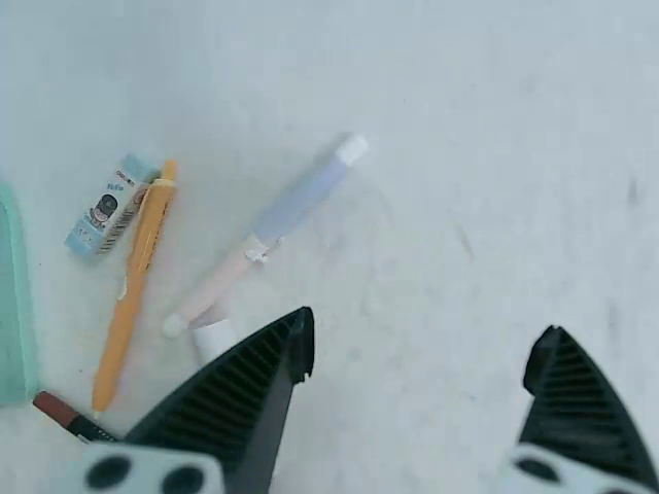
> What distance separates the surface at [632, 155] from the camera?
Options: 37.0 cm | 21.0 cm
21.0 cm
> In this picture, how far from the camera is the eraser at pixel [106, 204]?
Options: 23.2 cm | 12.9 cm
23.2 cm
> If I'm looking through this camera, how far away is the surface at [549, 305]?
Options: 45.1 cm | 21.9 cm
21.9 cm
> How far are the eraser at pixel [106, 204] and the surface at [565, 106] from each other?
Options: 22.4 cm | 11.4 cm
22.4 cm
> Range to the surface at [210, 432]?
Options: 15.6 cm | 28.5 cm | 8.5 cm | 52.3 cm
8.5 cm
